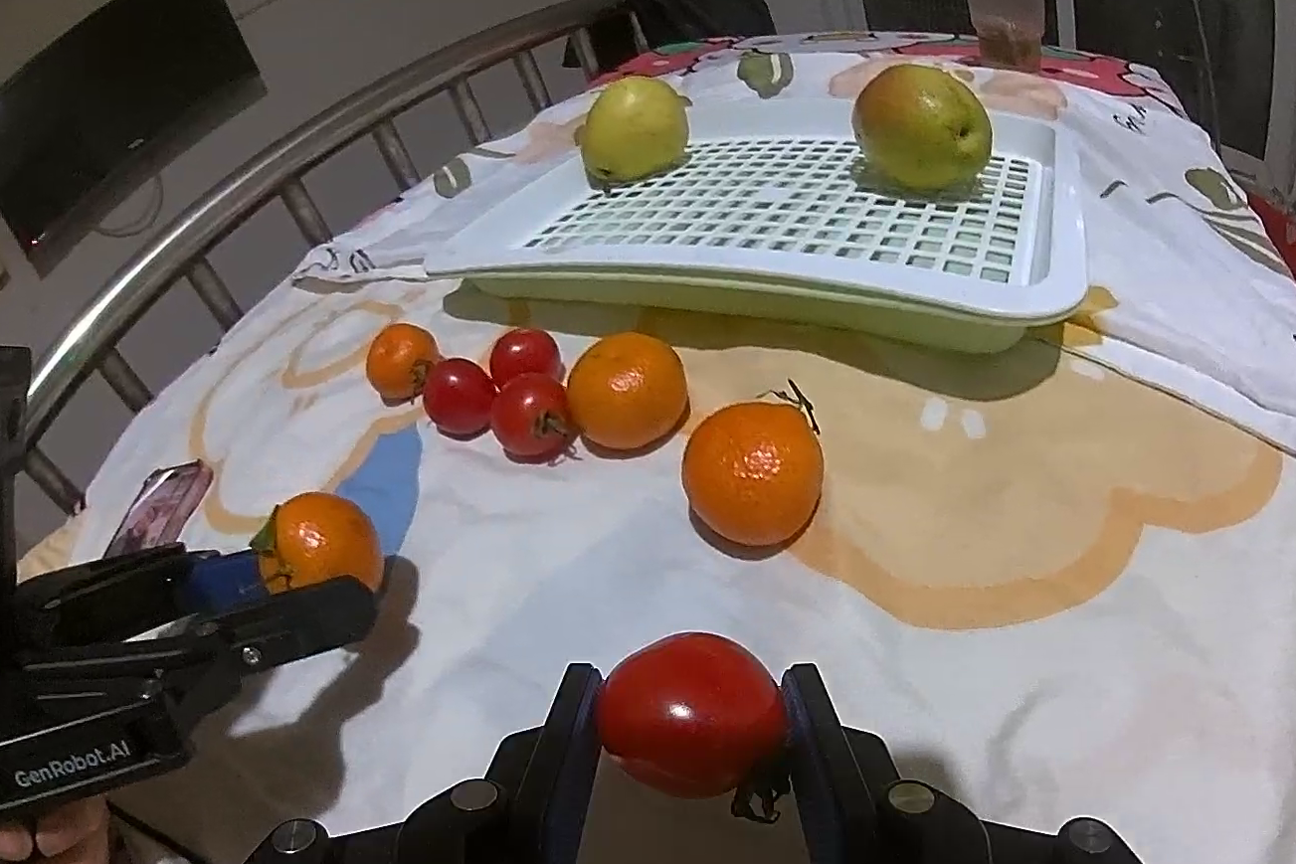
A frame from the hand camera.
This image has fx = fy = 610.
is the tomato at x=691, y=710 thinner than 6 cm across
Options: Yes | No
Yes
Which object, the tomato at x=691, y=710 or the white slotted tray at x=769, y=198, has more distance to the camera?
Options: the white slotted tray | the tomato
the white slotted tray
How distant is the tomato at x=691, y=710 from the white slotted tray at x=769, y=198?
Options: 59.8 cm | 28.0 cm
28.0 cm
